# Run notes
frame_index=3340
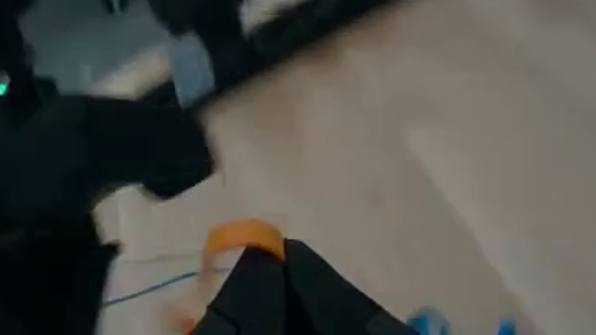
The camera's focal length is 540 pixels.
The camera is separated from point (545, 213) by 0.396 m.
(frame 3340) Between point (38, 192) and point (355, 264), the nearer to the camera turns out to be point (38, 192).
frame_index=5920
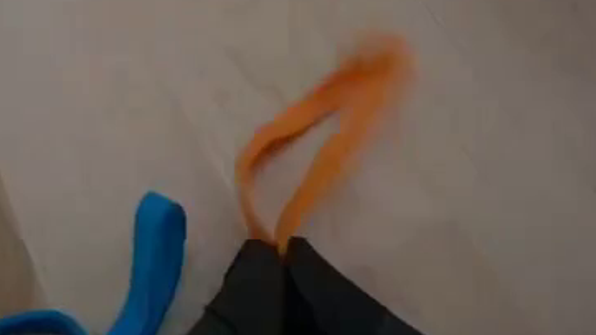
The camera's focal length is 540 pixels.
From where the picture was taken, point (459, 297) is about 0.107 m away.
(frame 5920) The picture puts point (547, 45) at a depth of 0.134 m.
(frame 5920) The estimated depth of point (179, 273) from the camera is 0.102 m.
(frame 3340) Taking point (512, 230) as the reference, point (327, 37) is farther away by 0.220 m.
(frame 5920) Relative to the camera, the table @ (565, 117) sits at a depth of 0.127 m.
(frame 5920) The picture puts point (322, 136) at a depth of 0.117 m.
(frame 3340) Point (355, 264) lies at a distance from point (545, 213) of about 0.140 m.
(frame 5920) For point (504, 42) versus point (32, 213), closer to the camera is point (32, 213).
